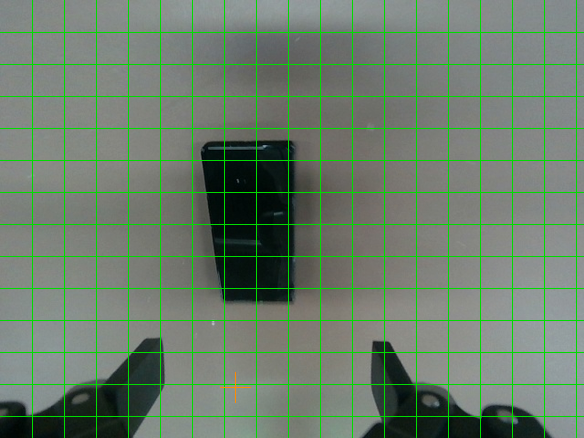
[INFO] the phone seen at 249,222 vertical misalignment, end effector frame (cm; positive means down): -4.2
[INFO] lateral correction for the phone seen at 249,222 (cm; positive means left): 2.6
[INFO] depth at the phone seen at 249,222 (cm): 30.0
